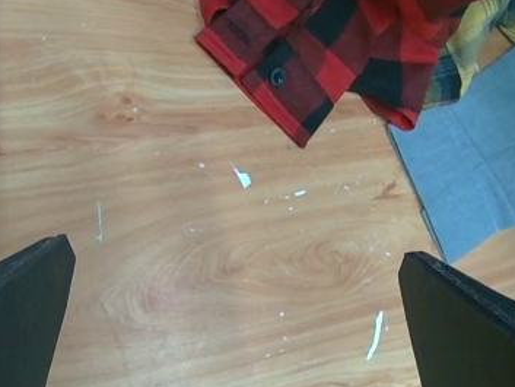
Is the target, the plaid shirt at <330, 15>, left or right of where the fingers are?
Right

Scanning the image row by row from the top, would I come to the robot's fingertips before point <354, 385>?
Yes

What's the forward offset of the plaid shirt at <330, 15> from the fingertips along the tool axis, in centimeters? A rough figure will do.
Around 25 centimeters

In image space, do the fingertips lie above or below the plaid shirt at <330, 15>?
Below

